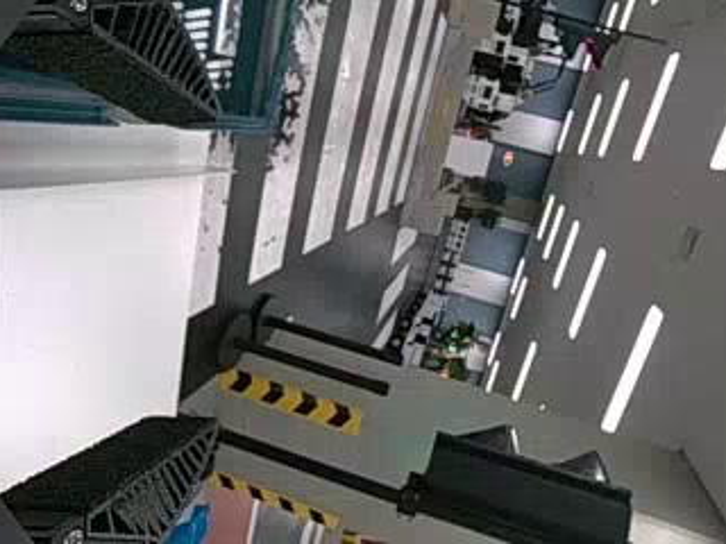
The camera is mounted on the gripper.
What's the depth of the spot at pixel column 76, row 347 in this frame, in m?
about 0.534 m

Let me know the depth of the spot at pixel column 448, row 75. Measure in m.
about 6.596 m

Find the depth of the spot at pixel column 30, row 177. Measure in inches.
about 15.7 in

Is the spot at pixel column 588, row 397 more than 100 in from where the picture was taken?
yes

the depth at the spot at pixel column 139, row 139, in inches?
about 20.7 in

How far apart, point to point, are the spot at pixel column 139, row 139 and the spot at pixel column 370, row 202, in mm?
about 4331 mm

